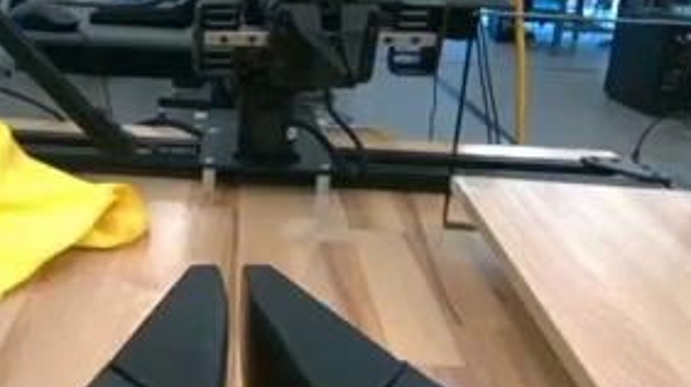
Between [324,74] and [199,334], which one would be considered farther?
[324,74]

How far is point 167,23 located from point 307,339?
119.3 centimetres

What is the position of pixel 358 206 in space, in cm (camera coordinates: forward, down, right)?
(73.6, 1.2, 0.8)

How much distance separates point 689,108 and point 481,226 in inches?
158.90

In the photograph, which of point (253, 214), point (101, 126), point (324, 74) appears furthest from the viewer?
point (101, 126)

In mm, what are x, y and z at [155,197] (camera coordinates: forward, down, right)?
(703, 4, -172)

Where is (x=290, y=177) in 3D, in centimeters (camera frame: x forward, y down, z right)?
(76.2, -1.5, -5.5)

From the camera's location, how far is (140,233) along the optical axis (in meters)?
0.607

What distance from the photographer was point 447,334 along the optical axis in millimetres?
534

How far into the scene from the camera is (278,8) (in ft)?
1.840

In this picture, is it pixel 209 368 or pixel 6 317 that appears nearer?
pixel 209 368

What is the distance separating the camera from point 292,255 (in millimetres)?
618

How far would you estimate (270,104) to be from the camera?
75.1 centimetres

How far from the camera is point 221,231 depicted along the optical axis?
0.648 meters

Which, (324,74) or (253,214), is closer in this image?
(324,74)

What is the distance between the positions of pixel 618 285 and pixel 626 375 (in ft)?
0.362

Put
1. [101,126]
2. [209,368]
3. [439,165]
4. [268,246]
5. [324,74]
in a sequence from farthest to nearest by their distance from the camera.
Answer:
[439,165], [101,126], [268,246], [324,74], [209,368]

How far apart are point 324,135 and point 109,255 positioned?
0.914 feet

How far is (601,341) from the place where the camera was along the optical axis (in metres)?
0.457

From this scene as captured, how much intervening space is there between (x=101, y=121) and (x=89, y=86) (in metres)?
0.439

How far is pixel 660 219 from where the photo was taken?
2.153 ft

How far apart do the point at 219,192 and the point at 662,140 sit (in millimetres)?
3516

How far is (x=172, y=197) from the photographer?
708mm
